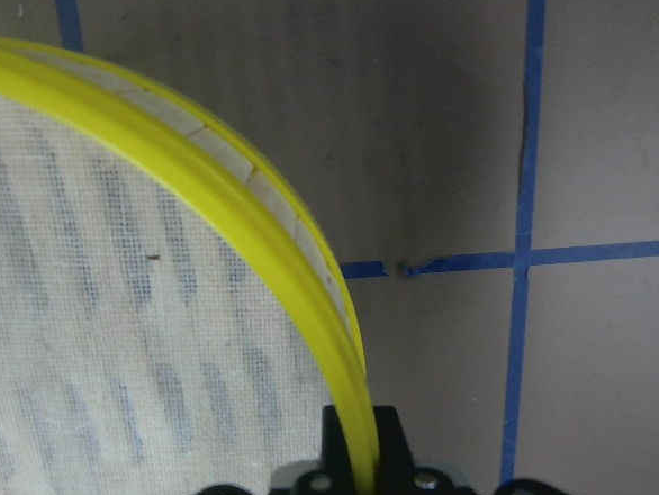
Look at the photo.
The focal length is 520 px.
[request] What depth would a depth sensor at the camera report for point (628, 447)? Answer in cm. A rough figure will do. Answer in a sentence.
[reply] The z-distance from the camera to point (628, 447) is 36 cm.
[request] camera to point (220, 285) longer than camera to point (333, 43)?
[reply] Nope.
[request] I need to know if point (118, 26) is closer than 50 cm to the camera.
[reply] Yep.
